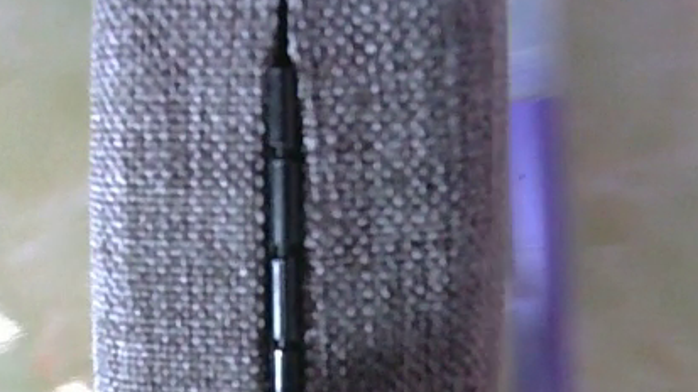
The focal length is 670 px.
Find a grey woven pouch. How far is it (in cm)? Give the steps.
Location: (195, 249)
Endpoints: (92, 231), (504, 231)
Apparent span = 504 − 92 = 412 px
Real span ≈ 3.6 cm
Distance = focal length × real span / apparent span = 670 × 3.6 / 412 = 5.9 cm
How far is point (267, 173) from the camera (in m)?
0.056
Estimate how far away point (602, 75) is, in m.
0.175
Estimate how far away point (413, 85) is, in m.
0.055
